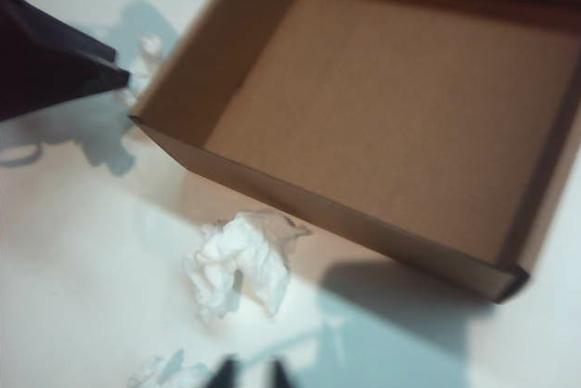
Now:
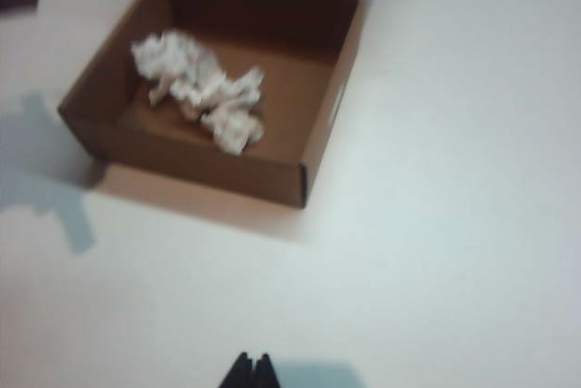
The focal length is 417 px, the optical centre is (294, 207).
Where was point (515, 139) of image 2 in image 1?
out of view
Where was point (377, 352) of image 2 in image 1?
out of view
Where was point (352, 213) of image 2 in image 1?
out of view
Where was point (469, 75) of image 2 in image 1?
out of view
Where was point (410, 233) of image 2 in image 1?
out of view
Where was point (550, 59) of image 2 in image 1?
out of view
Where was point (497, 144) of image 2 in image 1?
out of view
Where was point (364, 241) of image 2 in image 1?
out of view
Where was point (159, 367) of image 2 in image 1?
out of view
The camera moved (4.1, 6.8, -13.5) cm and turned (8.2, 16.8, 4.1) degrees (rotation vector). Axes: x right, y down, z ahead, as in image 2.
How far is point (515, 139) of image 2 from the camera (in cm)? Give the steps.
In image 1: out of view, so can't triangulate
Estimated depth ≈ 36.6 cm
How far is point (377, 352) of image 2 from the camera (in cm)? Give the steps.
In image 1: out of view, so can't triangulate
Estimated depth ≈ 29.1 cm
